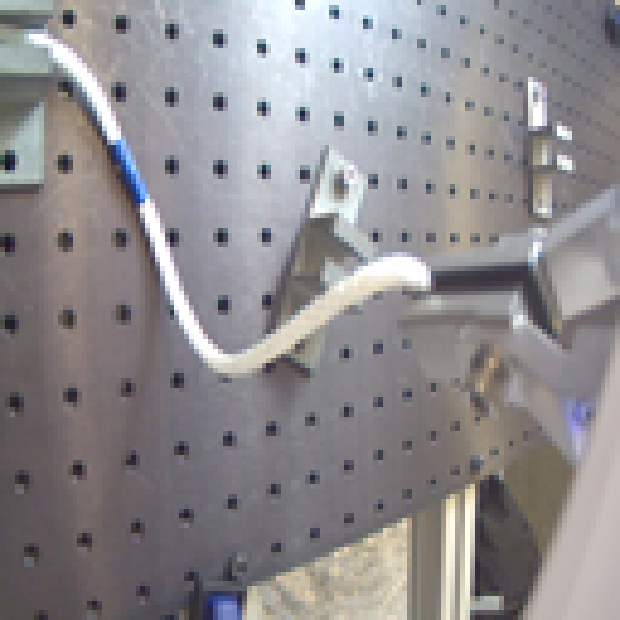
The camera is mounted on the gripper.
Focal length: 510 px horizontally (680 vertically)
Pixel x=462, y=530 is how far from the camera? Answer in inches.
15 inches
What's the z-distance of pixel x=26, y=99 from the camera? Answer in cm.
17 centimeters
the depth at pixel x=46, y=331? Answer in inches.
7 inches
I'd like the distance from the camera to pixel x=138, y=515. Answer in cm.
21 centimeters
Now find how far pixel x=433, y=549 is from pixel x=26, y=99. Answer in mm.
344 millimeters
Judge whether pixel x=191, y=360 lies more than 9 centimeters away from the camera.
Yes
